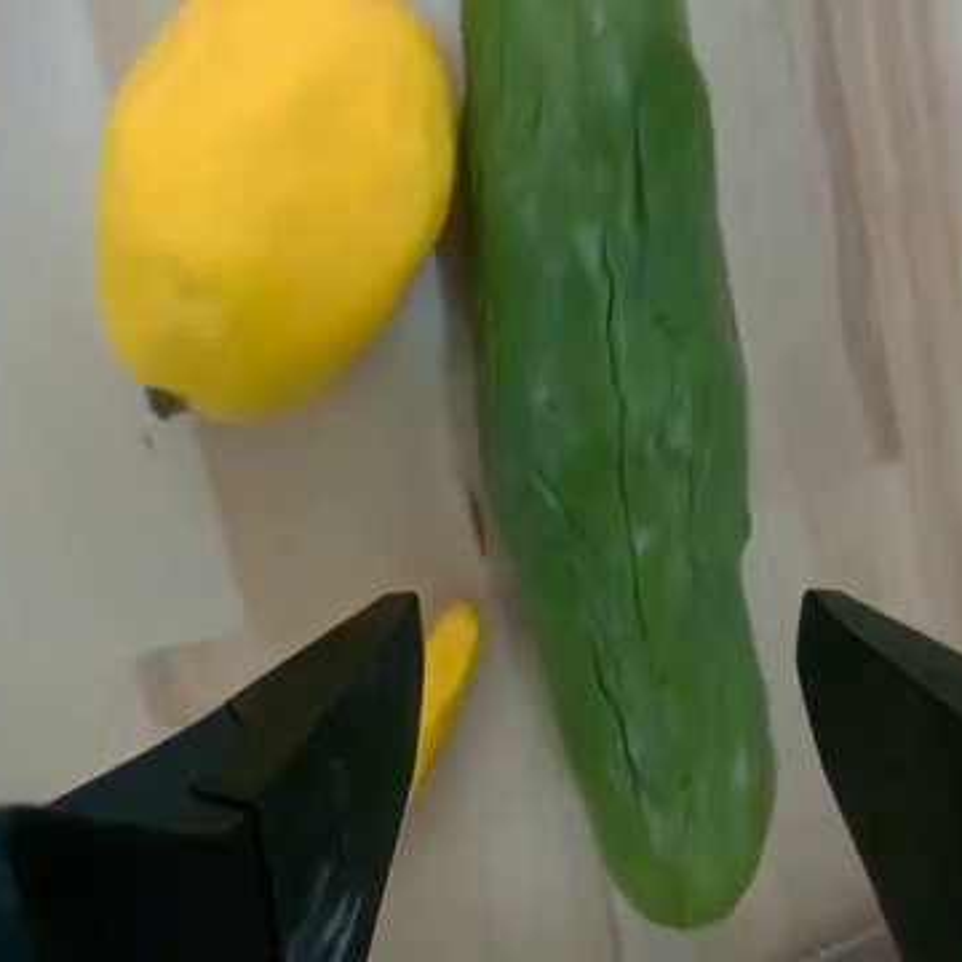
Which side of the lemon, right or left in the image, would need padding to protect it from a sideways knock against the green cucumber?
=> Right.
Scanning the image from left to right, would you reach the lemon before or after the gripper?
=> Before.
